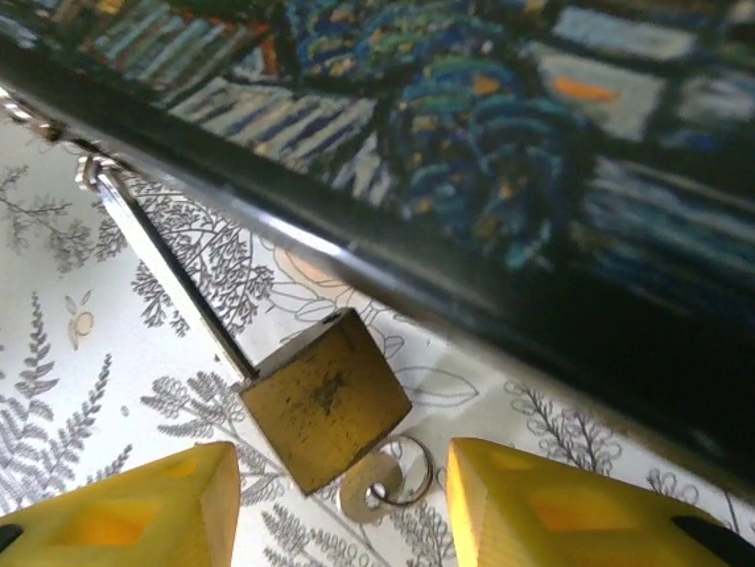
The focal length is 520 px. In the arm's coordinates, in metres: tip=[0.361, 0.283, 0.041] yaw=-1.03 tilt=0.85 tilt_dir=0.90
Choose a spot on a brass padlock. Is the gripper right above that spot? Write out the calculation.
Brass padlock: pixel (326, 413)
Where the gripper would land: (348, 465)
Gap right in the picture ≈ -0.002 m
Gap up in the picture ≈ 0.010 m
Picture right, in the arm's axes = (cos(yaw), sin(yaw)) = (cos(-1.03), sin(-1.03)) = (0.515, -0.857)
Picture up, in the arm's axes = (-sin(yaw), cos(yaw)) = (0.857, 0.515)
Move = gap right · picture right + gap up · picture up = -0.002 · (0.515, -0.857) + 0.010 · (0.857, 0.515) = (0.008, 0.007) m
Goal = tip + move = (0.361, 0.283) + (0.008, 0.007) = (0.369, 0.290) m
Length of the move = √(0.008² + 0.007²) = 0.011 m
Lined up (within 0.02 m)? 0.011 < 0.02, so yes
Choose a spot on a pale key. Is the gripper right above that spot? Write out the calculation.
Pale key: pixel (372, 491)
Where the gripper would land: (348, 465)
Gap right in the picture ≈ -0.003 m
Gap up in the picture ≈ -0.007 m
Picture right, in the arm's axes = (cos(yaw), sin(yaw)) = (cos(-1.03), sin(-1.03)) = (0.515, -0.857)
Picture up, in the arm's axes = (-sin(yaw), cos(yaw)) = (0.857, 0.515)
Move = gap right · picture right + gap up · picture up = -0.003 · (0.515, -0.857) + (-0.007) · (0.857, 0.515) = (-0.008, -0.001) m
Goal = tip + move = (0.361, 0.283) + (-0.008, -0.001) = (0.353, 0.282) m
Length of the move = √((-0.008)² + (-0.001)²) = 0.008 m
Lined up (within 0.02 m)? 0.008 < 0.02, so yes
